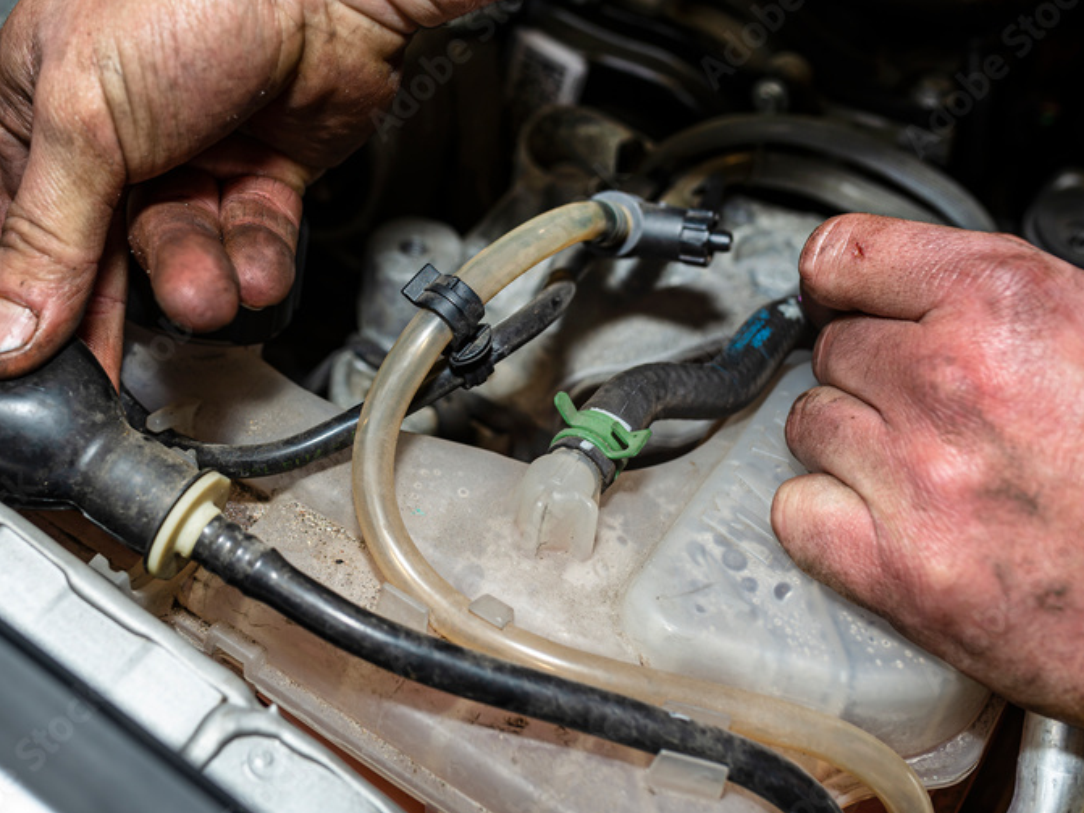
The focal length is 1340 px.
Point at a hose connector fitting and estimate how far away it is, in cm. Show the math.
Pixel: (659, 230)
Edges: (593, 201), (732, 244)
Apparent span = √((732 - 593)² + (244 - 201)²) = 145 px
Physical span ≈ 4.5 cm
Distance = focal length × physical span / apparent span = 1340 × 4.5 / 145 = 41.6 cm
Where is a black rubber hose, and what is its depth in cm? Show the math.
Pixel: (349, 419)
Edges: (204, 467), (575, 290)
Apparent span = √((575 - 204)² + (467 - 290)²) = 411 px
Physical span ≈ 11.0 cm
Distance = focal length × physical span / apparent span = 1340 × 11.0 / 411 = 35.9 cm
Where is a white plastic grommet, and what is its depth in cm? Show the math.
Pixel: (186, 522)
Edges: (151, 574), (220, 472)
Apparent span = √((220 - 151)² + (574 - 472)²) = 123 px
Physical span ≈ 2.9 cm
Distance = focal length × physical span / apparent span = 1340 × 2.9 / 123 = 31.6 cm
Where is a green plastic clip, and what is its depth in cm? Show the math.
Pixel: (598, 430)
Edges: (554, 408), (642, 450)
Apparent span = √((642 - 554)² + (450 - 408)²) = 98 px
Physical span ≈ 2.6 cm
Distance = focal length × physical span / apparent span = 1340 × 2.6 / 98 = 35.6 cm
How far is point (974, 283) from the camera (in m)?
0.338
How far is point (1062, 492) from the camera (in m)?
0.316
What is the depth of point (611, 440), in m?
0.356
